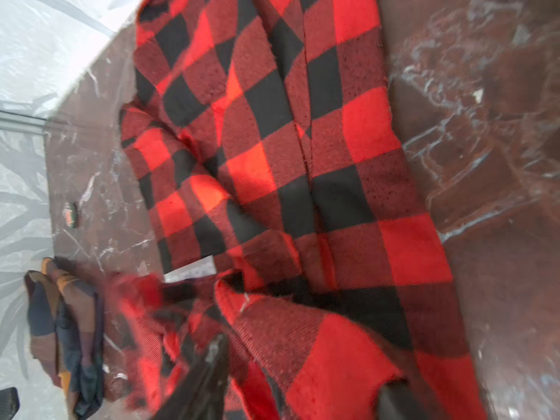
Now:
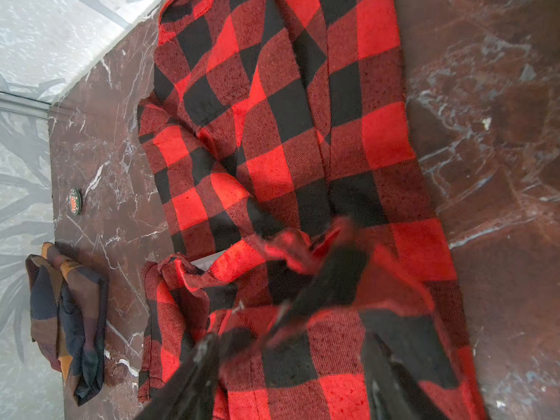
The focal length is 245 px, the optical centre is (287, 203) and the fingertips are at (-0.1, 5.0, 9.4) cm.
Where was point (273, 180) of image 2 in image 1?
[255, 179]
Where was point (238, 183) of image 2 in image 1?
[219, 184]
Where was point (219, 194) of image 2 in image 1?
[200, 197]
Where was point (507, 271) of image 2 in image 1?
[512, 260]
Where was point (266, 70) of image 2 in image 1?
[241, 63]
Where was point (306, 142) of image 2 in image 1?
[286, 137]
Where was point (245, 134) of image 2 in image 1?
[224, 133]
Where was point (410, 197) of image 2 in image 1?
[397, 191]
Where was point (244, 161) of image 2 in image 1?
[225, 161]
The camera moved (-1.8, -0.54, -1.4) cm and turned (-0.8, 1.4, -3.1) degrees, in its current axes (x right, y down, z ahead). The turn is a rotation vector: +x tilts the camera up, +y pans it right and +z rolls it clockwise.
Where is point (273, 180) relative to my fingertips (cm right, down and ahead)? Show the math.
Same point in image 1: (255, 179)
Lens distortion: small
Without the rotation = (255, 179) rotated by (0.8, -1.4, 3.1) degrees = (250, 174)
Parallax in x = 250 - 273 = -23 px
Pixels from centre = 250 - 287 = -37 px
Depth = (focal length · move right - pixels from centre · move ahead) / parallax = (245 · (-1.8) - (-37) · (-1.4)) / (-23) = (-441 - 51.8) / (-23) = -492.8 / (-23) = 21.4 cm
Right of the camera = (x - centre x) · depth / focal length = (273 - 287) · 21.4 / 245 = -1.2 cm
Down from the camera = (y - centre y) · depth / focal length = (180 - 203) · 21.4 / 245 = -2.0 cm
Offset = (right, down, depth) - fingertips = (-1.2, -2.0, 21.4) - (-0.1, 5.0, 9.4) = (-1.1, -7.0, 12.0) cm
If I closed now, would that point be between the fingertips? no
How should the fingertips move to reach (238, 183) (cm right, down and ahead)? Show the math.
Same point in image 1: (219, 184)
Lens distortion: small
Without the rotation = (219, 184) rotated by (0.8, -1.4, 3.1) degrees = (214, 177)
Parallax in x = 214 - 238 = -24 px
Pixels from centre = 214 - 287 = -73 px
Depth = (focal length · move right - pixels from centre · move ahead) / parallax = (245 · (-1.8) - (-73) · (-1.4)) / (-24) = (-441 - 102.2) / (-24) = -543.2 / (-24) = 22.6 cm
Right of the camera = (x - centre x) · depth / focal length = (238 - 287) · 22.6 / 245 = -4.5 cm
Down from the camera = (y - centre y) · depth / focal length = (183 - 203) · 22.6 / 245 = -1.8 cm
Offset = (right, down, depth) - fingertips = (-4.5, -1.8, 22.6) - (-0.1, 5.0, 9.4) = (-4.4, -6.8, 13.2) cm
If I closed now, would that point be between the fingertips? no
